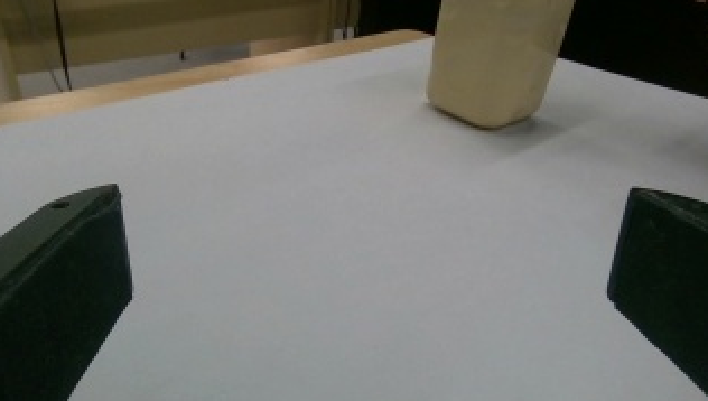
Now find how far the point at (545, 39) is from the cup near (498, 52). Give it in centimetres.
Around 4.2 centimetres.

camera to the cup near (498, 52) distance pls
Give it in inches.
Around 15.0 inches.

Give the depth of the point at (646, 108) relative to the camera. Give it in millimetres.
Around 496 millimetres.

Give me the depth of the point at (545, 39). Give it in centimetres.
Around 39.2 centimetres.

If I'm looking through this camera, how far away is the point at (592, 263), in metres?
Around 0.285 metres.

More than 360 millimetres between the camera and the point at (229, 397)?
No.

